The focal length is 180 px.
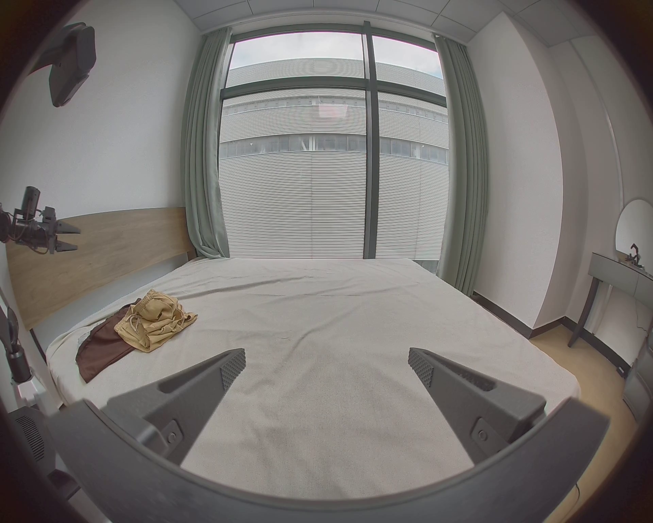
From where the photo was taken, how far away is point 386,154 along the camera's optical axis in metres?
1.312

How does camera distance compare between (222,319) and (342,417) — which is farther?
(222,319)

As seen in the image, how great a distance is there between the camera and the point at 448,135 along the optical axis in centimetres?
124.1

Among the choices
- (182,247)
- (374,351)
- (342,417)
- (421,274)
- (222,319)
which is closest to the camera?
(342,417)

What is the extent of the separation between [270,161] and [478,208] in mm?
1922

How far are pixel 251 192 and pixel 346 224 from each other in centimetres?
89.2

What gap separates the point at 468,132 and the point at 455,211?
0.780 m

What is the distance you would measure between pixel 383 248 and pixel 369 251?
0.440 feet

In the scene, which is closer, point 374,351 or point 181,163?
point 374,351

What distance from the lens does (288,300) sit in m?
0.770

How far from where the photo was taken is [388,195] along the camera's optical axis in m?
1.400

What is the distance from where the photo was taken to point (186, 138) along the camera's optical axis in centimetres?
107.9

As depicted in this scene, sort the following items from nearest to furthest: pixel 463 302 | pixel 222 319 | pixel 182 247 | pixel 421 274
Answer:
pixel 222 319 → pixel 463 302 → pixel 421 274 → pixel 182 247

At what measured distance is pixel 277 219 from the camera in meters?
1.494

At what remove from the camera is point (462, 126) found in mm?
1085

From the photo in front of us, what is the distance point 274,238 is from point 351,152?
1.026m

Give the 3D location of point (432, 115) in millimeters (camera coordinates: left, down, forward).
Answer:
(-1017, -1385, 1211)

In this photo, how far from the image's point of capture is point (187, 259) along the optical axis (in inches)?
52.49

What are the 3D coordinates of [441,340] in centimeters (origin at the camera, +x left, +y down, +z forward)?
(-37.8, 25.6, 48.2)

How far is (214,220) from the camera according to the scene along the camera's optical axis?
4.407 ft

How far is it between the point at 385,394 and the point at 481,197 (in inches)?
71.93

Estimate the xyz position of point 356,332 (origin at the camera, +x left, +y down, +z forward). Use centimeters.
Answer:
(-10.3, 23.4, 55.9)

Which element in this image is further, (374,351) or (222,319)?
(222,319)
